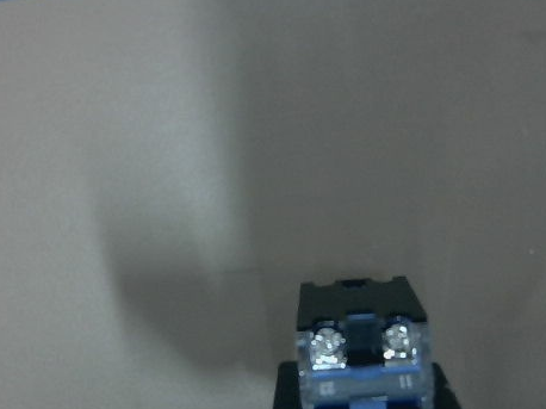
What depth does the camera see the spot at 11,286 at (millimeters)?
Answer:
Somewhere near 187mm.
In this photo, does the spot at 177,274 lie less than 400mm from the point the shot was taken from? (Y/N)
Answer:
Y
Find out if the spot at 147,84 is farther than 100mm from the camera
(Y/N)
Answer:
Y
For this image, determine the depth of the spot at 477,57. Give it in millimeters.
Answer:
I'd estimate 170mm.
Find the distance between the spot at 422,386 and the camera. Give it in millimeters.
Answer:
About 117mm from the camera.
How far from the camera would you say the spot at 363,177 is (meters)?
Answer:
Depth: 0.177m.
